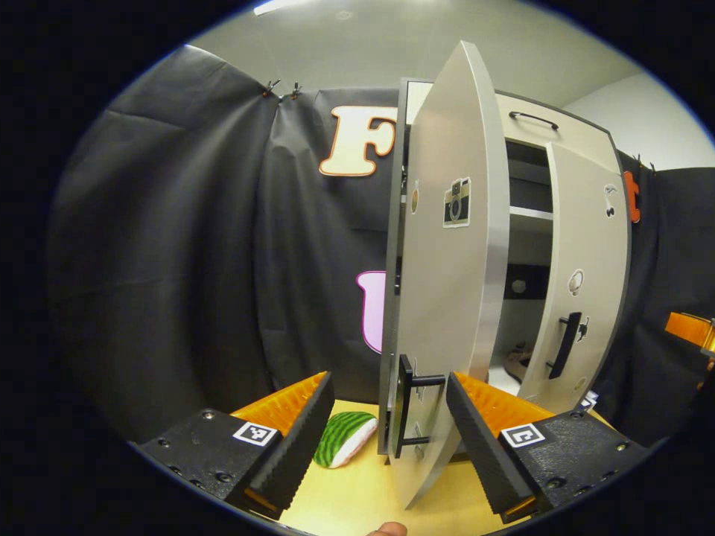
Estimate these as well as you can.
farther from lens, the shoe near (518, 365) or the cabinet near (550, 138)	shoe
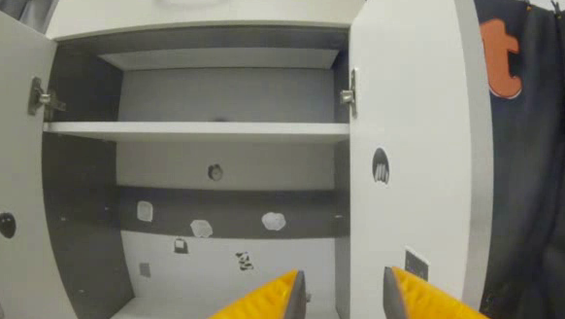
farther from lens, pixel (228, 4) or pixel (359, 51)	pixel (228, 4)
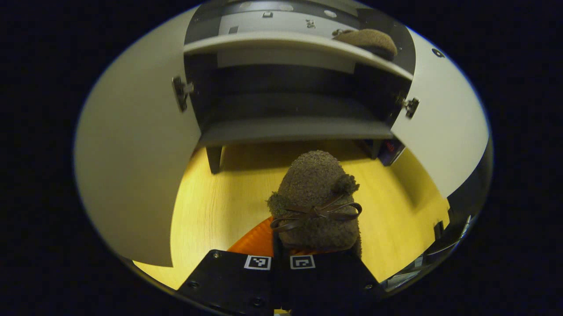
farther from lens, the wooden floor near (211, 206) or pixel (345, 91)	pixel (345, 91)
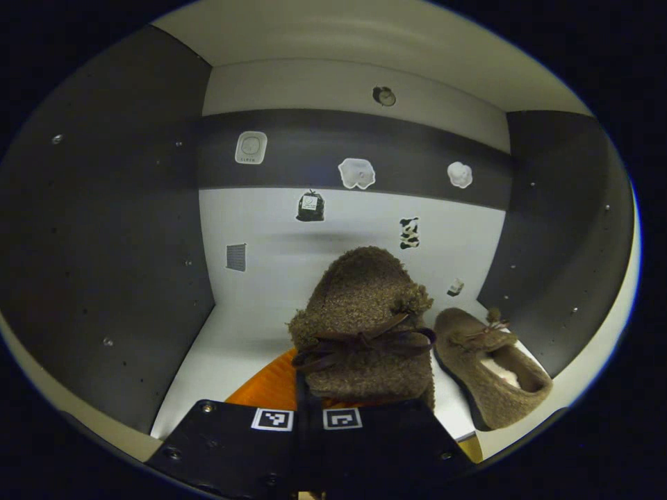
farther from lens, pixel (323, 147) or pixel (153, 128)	pixel (323, 147)
